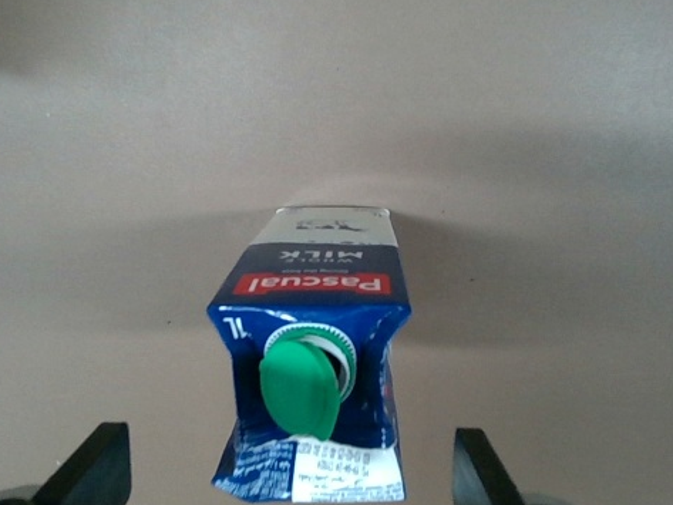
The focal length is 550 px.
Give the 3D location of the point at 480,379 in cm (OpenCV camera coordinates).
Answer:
(10.3, 9.1, 39.8)

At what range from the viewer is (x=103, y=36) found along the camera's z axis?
1.136 feet

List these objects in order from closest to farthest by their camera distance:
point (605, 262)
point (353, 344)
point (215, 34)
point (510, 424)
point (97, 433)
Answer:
point (97, 433)
point (353, 344)
point (215, 34)
point (605, 262)
point (510, 424)

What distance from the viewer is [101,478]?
0.430 feet

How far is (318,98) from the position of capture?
352 millimetres

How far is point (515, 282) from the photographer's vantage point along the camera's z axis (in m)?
0.38

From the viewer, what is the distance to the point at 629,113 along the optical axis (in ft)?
1.14

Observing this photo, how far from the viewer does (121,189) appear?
0.37m

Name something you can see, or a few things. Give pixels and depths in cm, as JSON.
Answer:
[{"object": "milk", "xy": [312, 329], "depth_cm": 18.7}]

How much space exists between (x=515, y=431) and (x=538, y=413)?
22 millimetres

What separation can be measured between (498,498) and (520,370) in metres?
0.30

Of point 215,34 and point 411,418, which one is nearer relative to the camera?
point 215,34

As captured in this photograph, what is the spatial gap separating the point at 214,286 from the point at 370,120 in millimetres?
157

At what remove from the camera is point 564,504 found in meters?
0.42

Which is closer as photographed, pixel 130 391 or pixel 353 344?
pixel 353 344

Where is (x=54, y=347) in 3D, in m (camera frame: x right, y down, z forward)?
(-0.209, 0.071, 0.404)

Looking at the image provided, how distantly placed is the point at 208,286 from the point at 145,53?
0.16 meters

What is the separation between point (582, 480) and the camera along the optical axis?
0.42m
